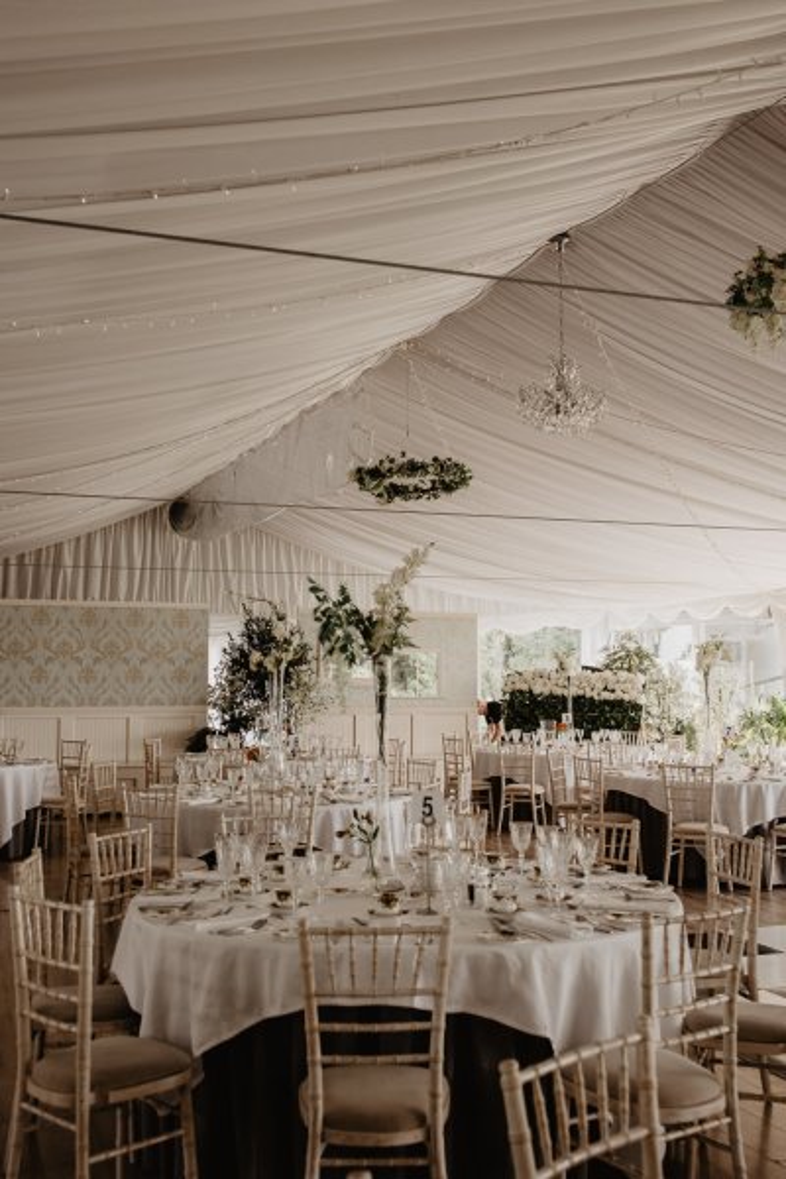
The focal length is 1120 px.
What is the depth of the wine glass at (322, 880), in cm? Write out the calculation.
Edges: (323, 851), (321, 903)
True size ≈ 20.2 cm
Size in pixels = √((323 - 321)² + (903 - 851)²) = 52 px
Depth = focal length × true size / size in pixels = 1120 × 20.2 / 52 = 435.1 cm
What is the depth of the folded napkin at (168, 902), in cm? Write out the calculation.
Edges: (138, 903), (191, 902)
True size ≈ 20.1 cm
Size in pixels = √((191 - 138)² + (903 - 902)²) = 53 px
Depth = focal length × true size / size in pixels = 1120 × 20.1 / 53 = 424.8 cm
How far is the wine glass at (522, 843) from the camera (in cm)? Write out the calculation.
Edges: (520, 821), (520, 871)
True size ≈ 20.8 cm
Size in pixels = 871 - 821 = 50 px
Depth = focal length × true size / size in pixels = 1120 × 20.8 / 50 = 465.9 cm
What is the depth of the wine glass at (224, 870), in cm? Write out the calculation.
Edges: (224, 835), (228, 898)
True size ≈ 25.2 cm
Size in pixels = √((228 - 224)² + (898 - 835)²) = 63 px
Depth = focal length × true size / size in pixels = 1120 × 25.2 / 63 = 448.0 cm
